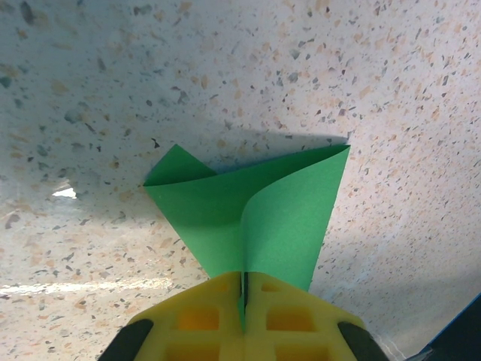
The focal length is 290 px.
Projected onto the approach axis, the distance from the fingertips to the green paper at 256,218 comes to 3.0 cm.
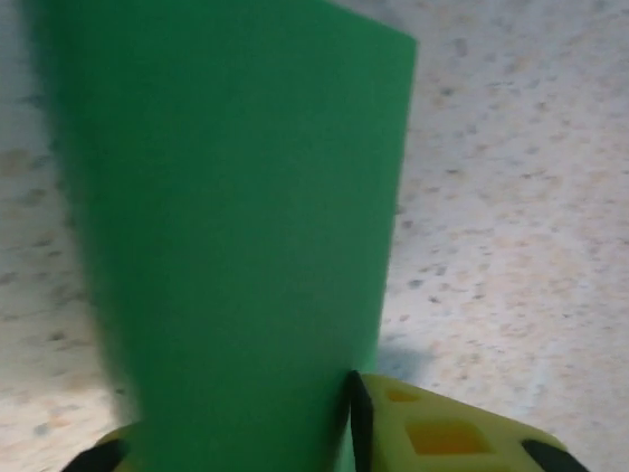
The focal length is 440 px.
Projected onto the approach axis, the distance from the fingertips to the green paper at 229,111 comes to 1.0 cm.
